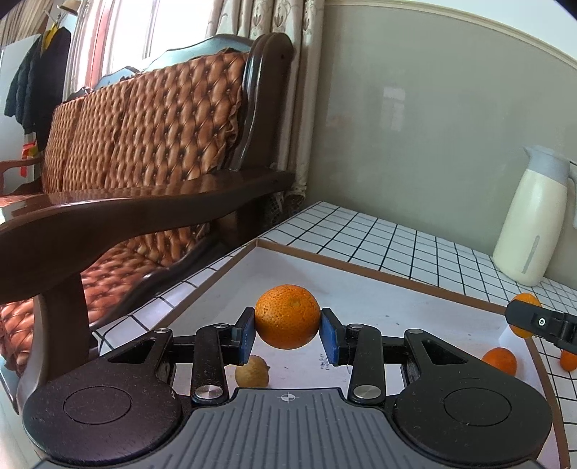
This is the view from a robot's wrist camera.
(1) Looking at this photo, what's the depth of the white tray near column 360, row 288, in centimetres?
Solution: The white tray near column 360, row 288 sits about 28.0 centimetres away.
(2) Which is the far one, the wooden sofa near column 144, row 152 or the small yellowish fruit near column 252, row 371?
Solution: It would be the wooden sofa.
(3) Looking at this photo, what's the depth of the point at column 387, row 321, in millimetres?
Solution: Roughly 266 millimetres from the viewpoint.
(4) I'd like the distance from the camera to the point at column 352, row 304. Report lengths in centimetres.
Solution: Around 28.5 centimetres.
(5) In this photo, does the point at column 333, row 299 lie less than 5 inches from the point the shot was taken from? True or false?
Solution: False.
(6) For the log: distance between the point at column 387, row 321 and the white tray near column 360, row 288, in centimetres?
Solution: Around 4.7 centimetres, point to point.
